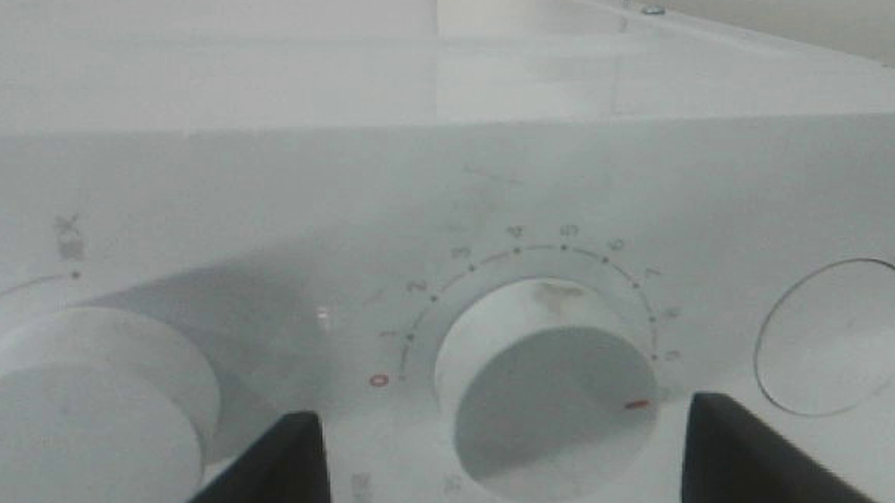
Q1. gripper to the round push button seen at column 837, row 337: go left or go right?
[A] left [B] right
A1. B

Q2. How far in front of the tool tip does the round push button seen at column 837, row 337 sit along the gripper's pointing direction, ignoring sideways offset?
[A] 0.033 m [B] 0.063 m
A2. A

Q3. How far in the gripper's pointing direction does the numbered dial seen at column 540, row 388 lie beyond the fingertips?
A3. 0.007 m

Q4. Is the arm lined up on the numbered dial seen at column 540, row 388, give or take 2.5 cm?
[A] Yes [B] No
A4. A

